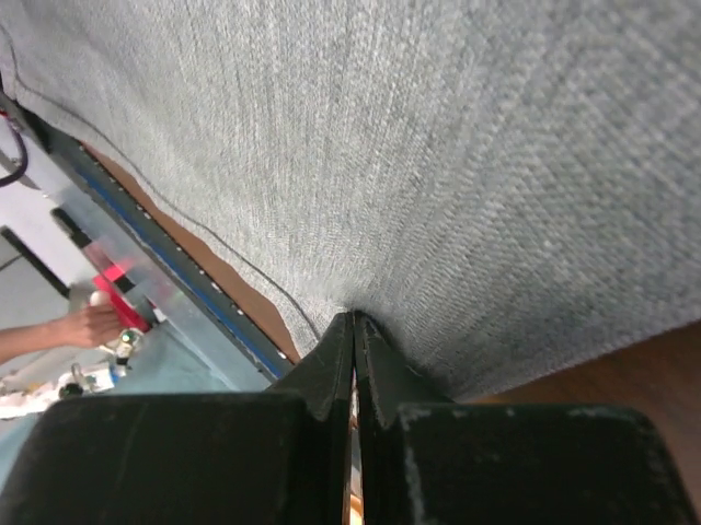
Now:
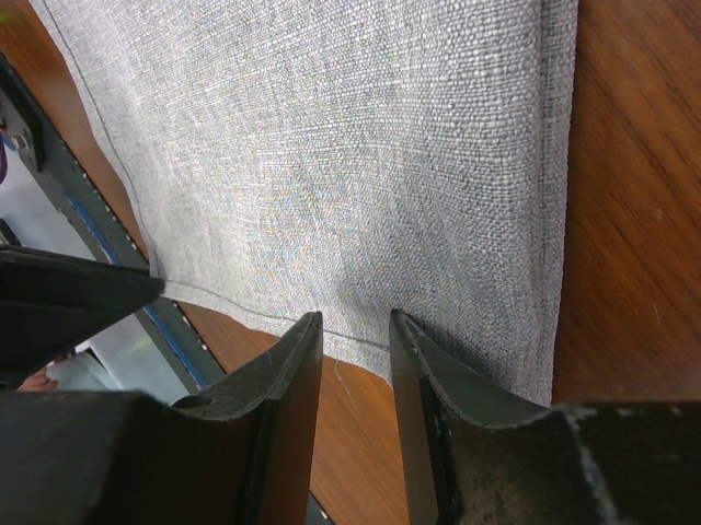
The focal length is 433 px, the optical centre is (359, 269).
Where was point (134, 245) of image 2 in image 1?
[147, 215]
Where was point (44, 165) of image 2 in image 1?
[51, 146]
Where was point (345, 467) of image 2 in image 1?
hidden
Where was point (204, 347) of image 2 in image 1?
[240, 312]
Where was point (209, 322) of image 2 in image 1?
[234, 286]
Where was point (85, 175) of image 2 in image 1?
[82, 148]
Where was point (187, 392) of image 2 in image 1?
[243, 354]
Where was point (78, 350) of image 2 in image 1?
[160, 319]
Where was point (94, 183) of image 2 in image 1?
[92, 154]
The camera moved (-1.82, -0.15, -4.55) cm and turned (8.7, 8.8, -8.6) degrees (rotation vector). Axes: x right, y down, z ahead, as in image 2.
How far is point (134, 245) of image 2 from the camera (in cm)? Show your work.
Match in image 1: (147, 215)
Lens distortion: small
Corrected for the turn = (147, 215) rotated by (-8.7, -8.8, 8.6) degrees = (68, 240)
Parallax in x = 68 - 134 = -66 px
Pixels from centre = 68 - 359 = -291 px
Depth = (focal length * move right - pixels from centre * move ahead) / parallax = (433 * (-1.82) - (-291) * (-4.55)) / (-66) = (-788.06 - 1324.05) / (-66) = -2112.11 / (-66) = 32.0 cm
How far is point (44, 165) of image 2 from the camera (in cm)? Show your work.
Match in image 1: (51, 146)
Lens distortion: small
Corrected for the turn = (51, 146) rotated by (-8.7, -8.8, 8.6) degrees = (-25, 150)
Parallax in x = -25 - 44 = -69 px
Pixels from centre = -25 - 359 = -384 px
Depth = (focal length * move right - pixels from centre * move ahead) / parallax = (433 * (-1.82) - (-384) * (-4.55)) / (-69) = (-788.06 - 1747.2) / (-69) = -2535.26 / (-69) = 36.7 cm
